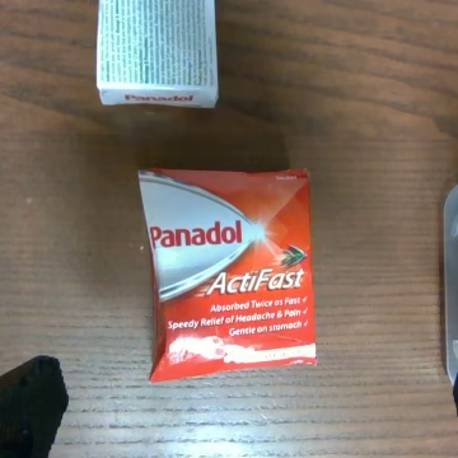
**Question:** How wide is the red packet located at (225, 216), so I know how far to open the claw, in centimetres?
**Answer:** approx. 6.2 centimetres

